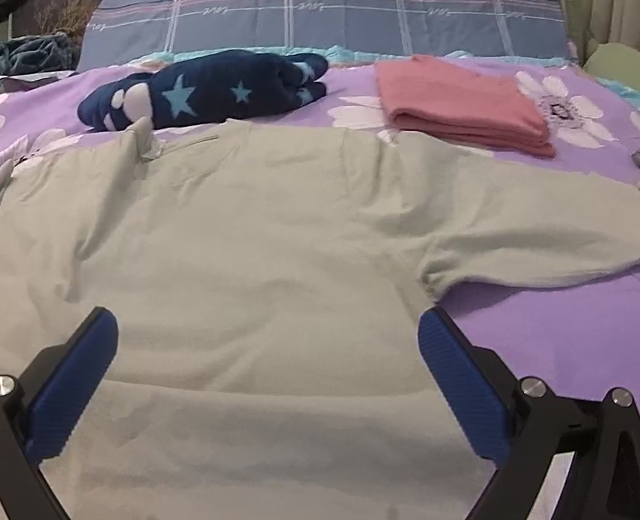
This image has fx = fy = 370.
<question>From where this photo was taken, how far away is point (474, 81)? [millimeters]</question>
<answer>419 mm</answer>
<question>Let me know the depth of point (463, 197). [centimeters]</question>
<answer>27.5 cm</answer>
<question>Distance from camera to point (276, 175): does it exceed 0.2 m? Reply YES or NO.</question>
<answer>YES</answer>
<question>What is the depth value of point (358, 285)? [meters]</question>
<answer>0.230 m</answer>
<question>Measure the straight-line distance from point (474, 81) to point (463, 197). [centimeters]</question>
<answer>25.1 cm</answer>
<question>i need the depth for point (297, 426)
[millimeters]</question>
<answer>157 mm</answer>
